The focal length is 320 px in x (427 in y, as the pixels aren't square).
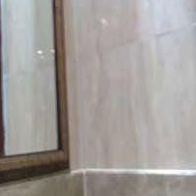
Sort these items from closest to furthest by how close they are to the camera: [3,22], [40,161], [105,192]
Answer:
1. [40,161]
2. [105,192]
3. [3,22]

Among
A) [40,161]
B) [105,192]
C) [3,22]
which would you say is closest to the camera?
[40,161]

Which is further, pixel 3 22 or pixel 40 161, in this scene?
pixel 3 22

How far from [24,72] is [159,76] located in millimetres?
514

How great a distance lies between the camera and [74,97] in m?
1.05

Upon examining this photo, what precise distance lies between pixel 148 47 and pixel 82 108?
25.3 centimetres

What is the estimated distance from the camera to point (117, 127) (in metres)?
0.99

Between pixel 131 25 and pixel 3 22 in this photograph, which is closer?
pixel 131 25

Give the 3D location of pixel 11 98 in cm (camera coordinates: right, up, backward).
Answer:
(-34.1, -0.1, -120.5)

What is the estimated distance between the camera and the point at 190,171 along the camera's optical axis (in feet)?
2.85

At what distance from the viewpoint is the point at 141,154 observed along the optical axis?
94.5cm

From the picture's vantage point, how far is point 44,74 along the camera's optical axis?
1152mm

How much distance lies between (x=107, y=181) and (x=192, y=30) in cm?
40.1

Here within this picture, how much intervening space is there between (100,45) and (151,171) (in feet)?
1.10

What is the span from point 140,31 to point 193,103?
0.22m

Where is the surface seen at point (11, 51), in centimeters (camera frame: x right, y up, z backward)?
(-34.4, 13.7, -122.1)

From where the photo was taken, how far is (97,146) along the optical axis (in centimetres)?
101.7

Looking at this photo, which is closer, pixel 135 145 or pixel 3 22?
pixel 135 145

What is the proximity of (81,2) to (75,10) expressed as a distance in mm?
28

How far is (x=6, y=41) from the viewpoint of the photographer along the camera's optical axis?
1.23m

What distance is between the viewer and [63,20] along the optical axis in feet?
3.19

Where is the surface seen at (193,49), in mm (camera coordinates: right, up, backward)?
(246, 93, -894)

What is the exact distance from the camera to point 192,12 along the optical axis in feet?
2.96
